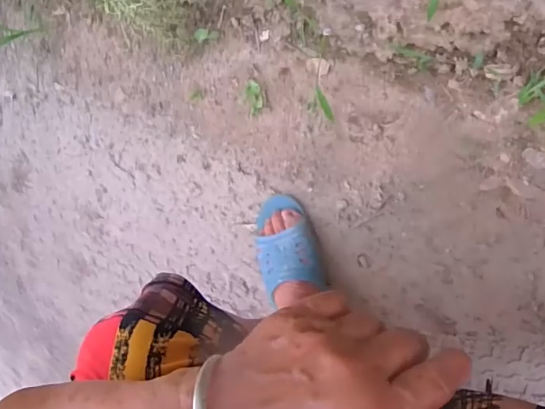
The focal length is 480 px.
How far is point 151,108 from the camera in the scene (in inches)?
29.50

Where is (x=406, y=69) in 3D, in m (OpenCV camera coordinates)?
(0.158, -0.160, 0.543)

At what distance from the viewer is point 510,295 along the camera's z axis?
1.844 ft

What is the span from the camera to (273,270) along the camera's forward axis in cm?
65.1

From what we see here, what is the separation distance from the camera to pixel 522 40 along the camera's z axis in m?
0.44

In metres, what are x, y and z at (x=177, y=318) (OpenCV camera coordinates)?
(-0.073, 0.083, 0.345)

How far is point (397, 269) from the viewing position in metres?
0.62

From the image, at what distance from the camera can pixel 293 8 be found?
565mm

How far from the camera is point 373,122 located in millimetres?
593

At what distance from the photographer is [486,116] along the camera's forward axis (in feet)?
1.68

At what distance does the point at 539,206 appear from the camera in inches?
20.17

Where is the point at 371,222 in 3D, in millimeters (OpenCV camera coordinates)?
(129, 24, 627)
